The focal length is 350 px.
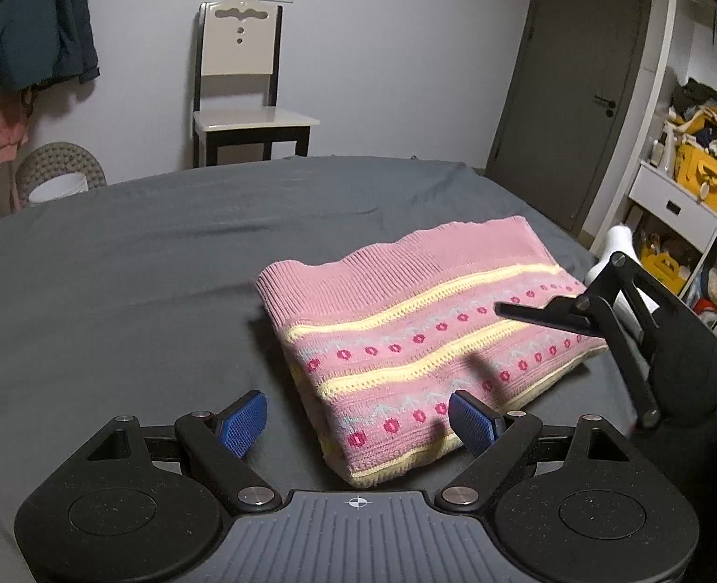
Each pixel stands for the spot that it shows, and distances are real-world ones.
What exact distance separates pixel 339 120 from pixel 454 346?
172.5cm

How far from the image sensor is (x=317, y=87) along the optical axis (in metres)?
1.481

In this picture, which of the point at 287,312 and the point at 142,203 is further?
the point at 142,203

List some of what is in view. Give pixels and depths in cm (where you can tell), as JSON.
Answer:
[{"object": "grey bed", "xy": [149, 277], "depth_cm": 27.2}, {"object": "pink sweater", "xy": [405, 343]}]

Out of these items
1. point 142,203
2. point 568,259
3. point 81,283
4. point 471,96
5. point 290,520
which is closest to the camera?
point 290,520

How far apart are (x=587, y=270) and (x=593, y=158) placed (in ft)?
6.545

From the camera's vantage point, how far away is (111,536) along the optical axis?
0.128 feet

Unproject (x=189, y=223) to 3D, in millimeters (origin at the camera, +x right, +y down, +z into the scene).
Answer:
(-183, -76, 348)

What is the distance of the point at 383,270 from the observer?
251 mm

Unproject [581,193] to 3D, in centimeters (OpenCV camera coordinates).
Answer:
(147.8, -67.8, 193.6)

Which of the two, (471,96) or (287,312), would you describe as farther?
(471,96)

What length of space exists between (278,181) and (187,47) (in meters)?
1.194

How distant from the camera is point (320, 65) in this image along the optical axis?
55.67 inches

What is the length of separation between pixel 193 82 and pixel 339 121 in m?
0.764

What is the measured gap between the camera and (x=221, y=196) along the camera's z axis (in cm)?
40.8

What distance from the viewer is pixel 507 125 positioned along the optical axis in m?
2.234

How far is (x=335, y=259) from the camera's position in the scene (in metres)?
0.336

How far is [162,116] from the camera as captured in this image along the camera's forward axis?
1187 millimetres
